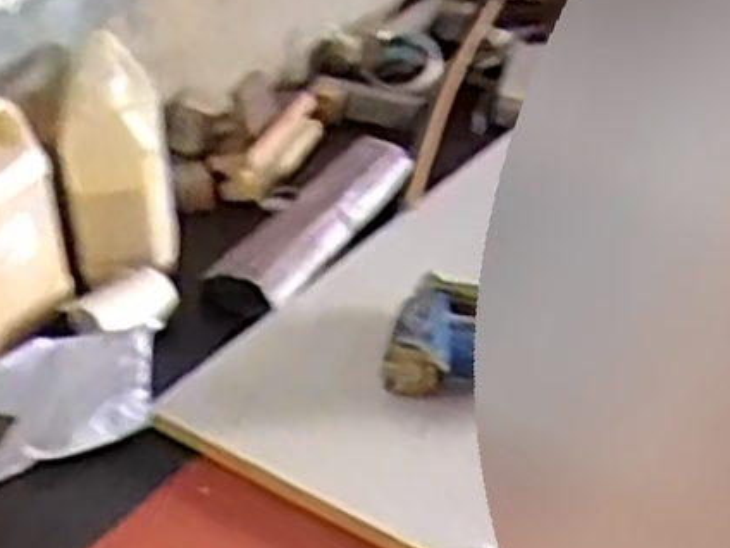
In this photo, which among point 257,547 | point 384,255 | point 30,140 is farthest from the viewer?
point 384,255

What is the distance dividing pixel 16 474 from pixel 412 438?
0.352 m

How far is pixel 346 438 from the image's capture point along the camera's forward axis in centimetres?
113.9

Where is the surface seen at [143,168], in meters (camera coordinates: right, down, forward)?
(-0.214, -0.102, 1.192)

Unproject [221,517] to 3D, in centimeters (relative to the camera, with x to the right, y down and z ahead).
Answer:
(-11.3, 19.1, 96.5)

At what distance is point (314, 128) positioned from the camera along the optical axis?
5.093 ft

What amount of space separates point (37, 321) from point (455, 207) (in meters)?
0.495

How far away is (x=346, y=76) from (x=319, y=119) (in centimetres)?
11.1

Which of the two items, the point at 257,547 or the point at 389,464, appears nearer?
the point at 257,547

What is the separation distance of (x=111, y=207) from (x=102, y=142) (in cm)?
6.4

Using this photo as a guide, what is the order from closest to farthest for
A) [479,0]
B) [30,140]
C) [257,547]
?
[257,547] < [30,140] < [479,0]

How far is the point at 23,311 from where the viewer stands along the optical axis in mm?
1143

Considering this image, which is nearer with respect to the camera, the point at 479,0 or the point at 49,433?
the point at 49,433

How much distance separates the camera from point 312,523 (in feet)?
3.224

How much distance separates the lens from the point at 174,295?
1174mm

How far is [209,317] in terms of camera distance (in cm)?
123.0

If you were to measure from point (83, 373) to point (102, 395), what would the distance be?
0.033m

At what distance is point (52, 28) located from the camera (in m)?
1.228

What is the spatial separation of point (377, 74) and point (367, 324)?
22.42 inches

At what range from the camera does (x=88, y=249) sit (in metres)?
1.222

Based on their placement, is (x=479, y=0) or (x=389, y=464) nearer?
(x=389, y=464)

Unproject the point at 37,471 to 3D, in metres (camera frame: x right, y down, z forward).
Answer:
(-0.274, 0.165, 1.022)

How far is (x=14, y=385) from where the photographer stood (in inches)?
42.29
